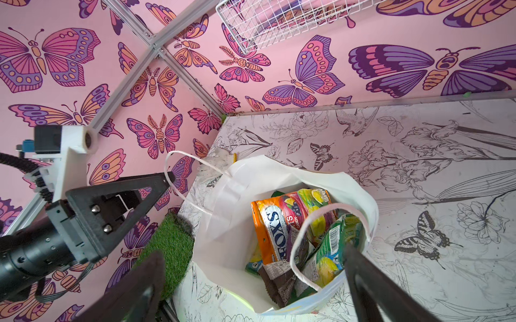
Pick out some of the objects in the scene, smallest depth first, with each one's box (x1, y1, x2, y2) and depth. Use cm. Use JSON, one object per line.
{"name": "green snack bag", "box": [292, 216, 362, 301], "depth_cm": 22.3}
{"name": "brown snack bag", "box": [258, 260, 296, 308], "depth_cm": 25.0}
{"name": "white paper bag", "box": [192, 155, 379, 315], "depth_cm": 30.8}
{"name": "orange snack bag", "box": [252, 192, 307, 265], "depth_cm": 32.4}
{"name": "green artificial grass mat", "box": [135, 212, 194, 299], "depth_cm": 68.1}

